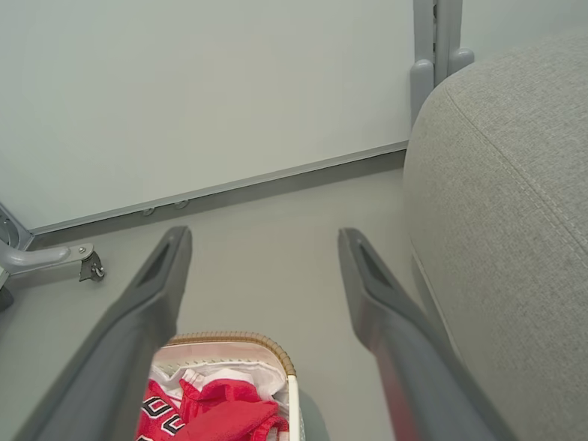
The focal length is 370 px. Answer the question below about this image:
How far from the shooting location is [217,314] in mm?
645

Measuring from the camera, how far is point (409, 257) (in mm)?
647

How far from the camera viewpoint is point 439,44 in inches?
24.98

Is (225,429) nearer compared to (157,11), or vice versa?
(225,429)

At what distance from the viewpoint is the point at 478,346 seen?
0.336 metres

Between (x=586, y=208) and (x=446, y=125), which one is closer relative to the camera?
(x=586, y=208)

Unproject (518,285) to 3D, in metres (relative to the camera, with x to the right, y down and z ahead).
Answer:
(0.152, 0.044, 0.269)

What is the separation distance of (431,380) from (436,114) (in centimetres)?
37.8

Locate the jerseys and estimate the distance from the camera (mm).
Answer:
(214, 433), 366 mm

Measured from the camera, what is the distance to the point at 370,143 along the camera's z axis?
2.470ft

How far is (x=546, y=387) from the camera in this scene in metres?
0.247

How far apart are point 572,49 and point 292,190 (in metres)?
0.567

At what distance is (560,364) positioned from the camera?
234mm

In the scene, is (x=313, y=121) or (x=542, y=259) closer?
(x=542, y=259)

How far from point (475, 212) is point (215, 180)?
22.23 inches

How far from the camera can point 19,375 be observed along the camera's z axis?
0.636 metres

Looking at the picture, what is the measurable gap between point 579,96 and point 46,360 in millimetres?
849

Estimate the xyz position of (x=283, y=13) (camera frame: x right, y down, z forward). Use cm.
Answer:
(-1.6, -33.2, 57.5)
